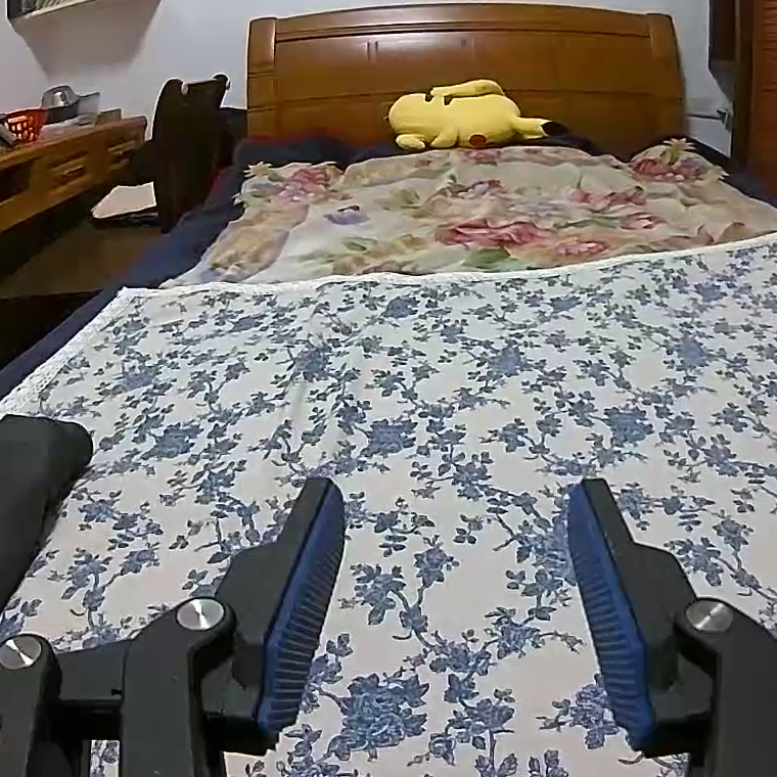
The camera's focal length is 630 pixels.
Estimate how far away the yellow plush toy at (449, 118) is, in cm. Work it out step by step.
Physical span ~ 36.0 cm
Endpoints: (393, 128), (517, 107)
Span in pixels = sqrt((517 - 393)**2 + (128 - 107)**2) = 126 px
Depth = focal length * physical span / span in pixels = 630 * 36.0 / 126 = 180.0 cm
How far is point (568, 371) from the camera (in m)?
0.652
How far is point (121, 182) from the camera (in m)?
1.686
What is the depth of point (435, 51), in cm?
179.5
